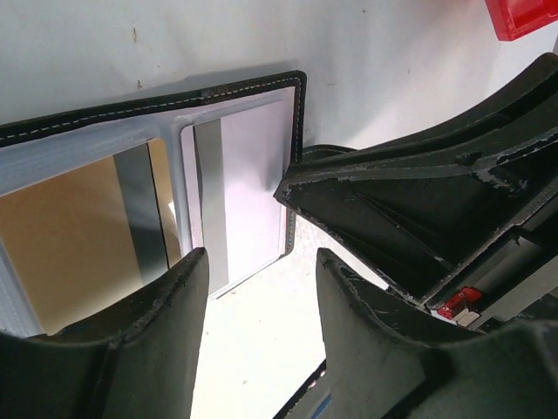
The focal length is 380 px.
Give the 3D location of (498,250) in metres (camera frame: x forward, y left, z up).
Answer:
(0.139, -0.080, -0.015)

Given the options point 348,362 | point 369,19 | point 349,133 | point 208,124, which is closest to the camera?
point 348,362

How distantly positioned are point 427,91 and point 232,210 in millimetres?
185

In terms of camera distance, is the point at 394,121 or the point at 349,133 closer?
the point at 349,133

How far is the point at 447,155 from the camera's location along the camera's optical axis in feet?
0.472

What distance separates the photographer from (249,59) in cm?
15.1

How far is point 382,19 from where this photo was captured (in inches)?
7.91

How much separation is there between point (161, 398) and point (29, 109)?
0.087 metres

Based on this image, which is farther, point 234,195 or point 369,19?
point 369,19

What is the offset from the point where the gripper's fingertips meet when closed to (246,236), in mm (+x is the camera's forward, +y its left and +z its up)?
(34, 9, 5)

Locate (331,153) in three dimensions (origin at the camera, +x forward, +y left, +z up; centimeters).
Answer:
(19.9, -2.8, 3.0)

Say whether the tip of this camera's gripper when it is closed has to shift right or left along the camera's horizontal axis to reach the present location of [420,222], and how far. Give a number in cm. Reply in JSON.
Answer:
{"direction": "right", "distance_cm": 6.7}

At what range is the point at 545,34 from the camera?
0.402 metres

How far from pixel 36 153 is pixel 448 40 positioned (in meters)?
0.266

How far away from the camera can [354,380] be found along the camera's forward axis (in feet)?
0.280

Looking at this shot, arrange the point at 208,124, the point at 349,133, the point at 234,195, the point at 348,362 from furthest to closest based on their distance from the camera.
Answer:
1. the point at 349,133
2. the point at 234,195
3. the point at 208,124
4. the point at 348,362

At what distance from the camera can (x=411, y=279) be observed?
0.545ft

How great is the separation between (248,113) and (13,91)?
8.2 centimetres

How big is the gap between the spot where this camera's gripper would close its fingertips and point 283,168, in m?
0.051

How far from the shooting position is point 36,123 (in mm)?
104

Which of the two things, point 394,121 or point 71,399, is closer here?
point 71,399

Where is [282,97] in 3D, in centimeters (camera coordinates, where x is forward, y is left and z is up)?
(16.6, -0.1, 5.0)

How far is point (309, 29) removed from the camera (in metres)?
0.167

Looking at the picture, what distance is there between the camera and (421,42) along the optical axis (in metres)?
0.237

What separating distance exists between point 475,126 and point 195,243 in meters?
0.122

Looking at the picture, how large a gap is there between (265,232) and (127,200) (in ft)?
0.292

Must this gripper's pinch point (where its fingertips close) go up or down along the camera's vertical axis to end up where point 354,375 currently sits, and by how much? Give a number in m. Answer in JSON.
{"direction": "down", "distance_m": 0.019}
